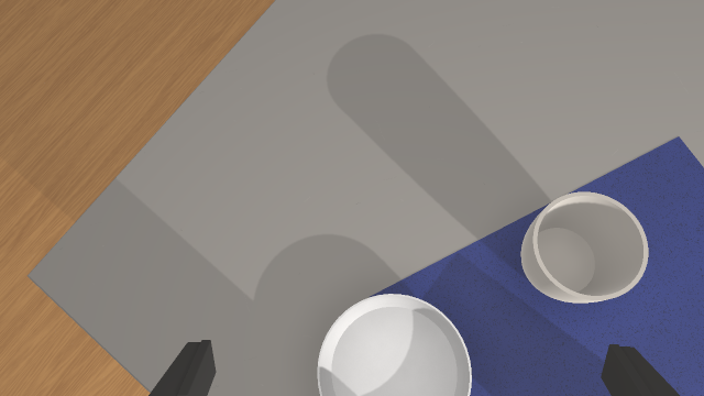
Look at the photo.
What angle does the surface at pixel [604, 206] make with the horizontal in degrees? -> 88
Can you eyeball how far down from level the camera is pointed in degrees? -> 72
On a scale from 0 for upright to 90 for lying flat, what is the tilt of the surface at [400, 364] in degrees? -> 90
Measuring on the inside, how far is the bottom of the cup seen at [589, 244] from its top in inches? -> 3
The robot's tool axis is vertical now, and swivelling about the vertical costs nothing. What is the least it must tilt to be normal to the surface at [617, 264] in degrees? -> 84
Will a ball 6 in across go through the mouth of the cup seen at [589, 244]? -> no
